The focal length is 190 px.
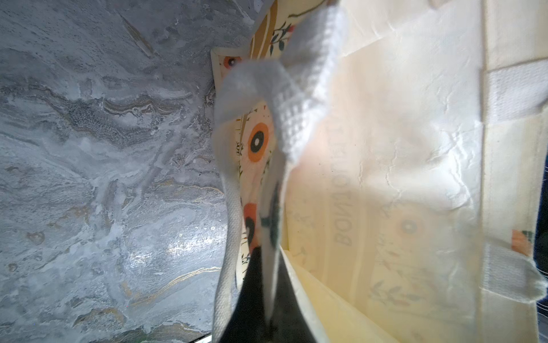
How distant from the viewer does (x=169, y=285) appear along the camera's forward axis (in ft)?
0.917

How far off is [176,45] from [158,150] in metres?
0.140

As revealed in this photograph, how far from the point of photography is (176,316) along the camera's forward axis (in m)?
0.286

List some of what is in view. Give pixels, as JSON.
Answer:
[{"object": "white strap handle", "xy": [296, 89]}]

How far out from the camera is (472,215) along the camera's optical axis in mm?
212

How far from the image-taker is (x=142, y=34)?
0.253m

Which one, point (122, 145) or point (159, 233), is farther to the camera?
point (159, 233)

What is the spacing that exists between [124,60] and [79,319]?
0.308 m

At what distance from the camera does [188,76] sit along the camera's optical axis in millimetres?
277

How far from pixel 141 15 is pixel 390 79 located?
1.011 ft

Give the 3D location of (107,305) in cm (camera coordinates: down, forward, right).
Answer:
(17.4, 24.9, -21.1)

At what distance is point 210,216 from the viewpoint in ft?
0.981

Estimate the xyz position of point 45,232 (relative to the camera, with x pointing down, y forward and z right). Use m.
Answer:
(0.076, 0.220, -0.258)

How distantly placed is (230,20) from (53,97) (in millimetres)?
245

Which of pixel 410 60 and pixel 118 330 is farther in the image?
pixel 118 330

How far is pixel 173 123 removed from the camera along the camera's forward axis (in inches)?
10.72

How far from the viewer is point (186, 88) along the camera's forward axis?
0.910ft

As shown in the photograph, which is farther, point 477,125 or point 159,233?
point 159,233
